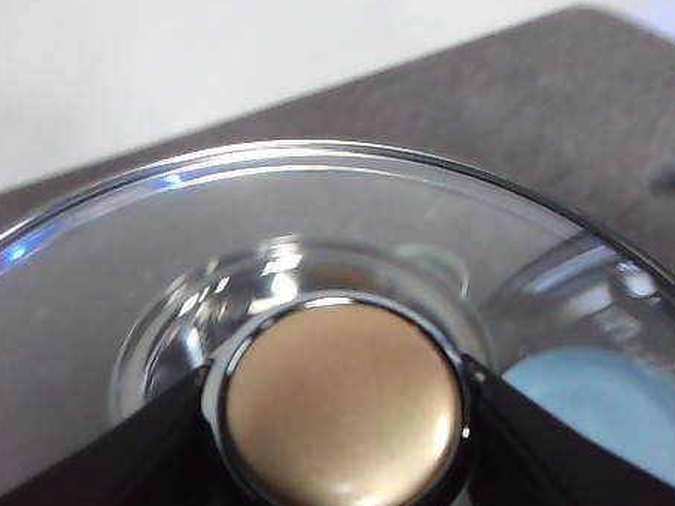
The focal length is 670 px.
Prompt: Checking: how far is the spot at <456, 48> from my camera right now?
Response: 1007 mm.

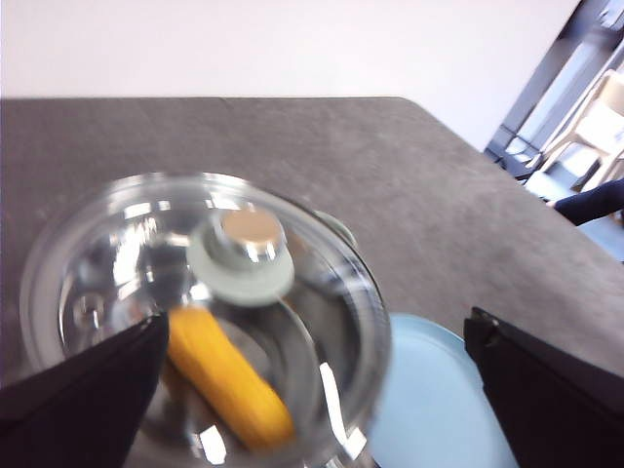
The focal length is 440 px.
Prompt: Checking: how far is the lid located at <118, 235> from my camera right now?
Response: 327 mm.

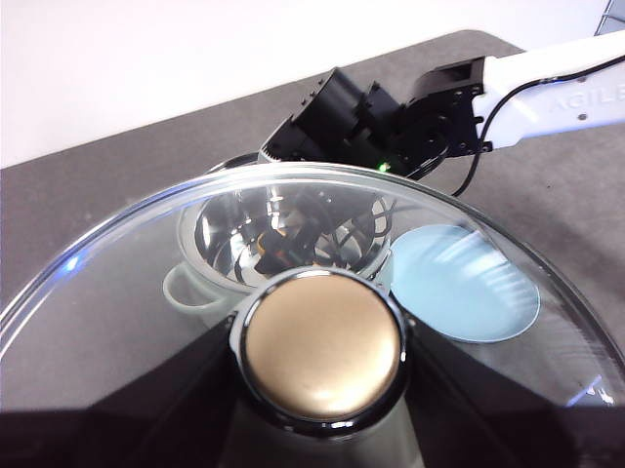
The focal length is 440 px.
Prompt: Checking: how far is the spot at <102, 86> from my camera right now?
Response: 780 mm.

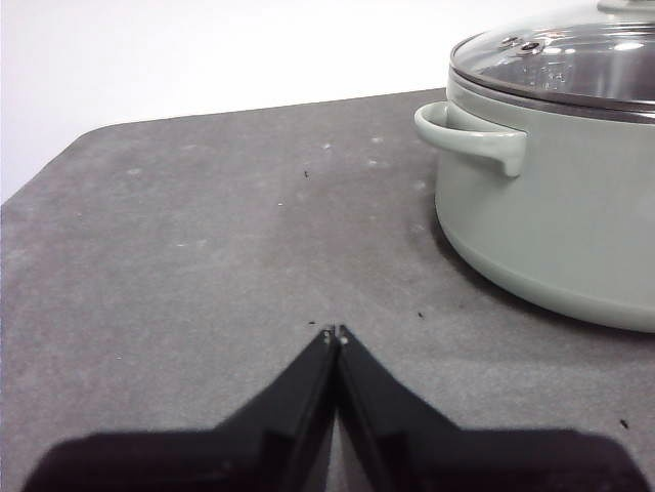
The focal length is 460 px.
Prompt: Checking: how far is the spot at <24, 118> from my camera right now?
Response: 729 mm.

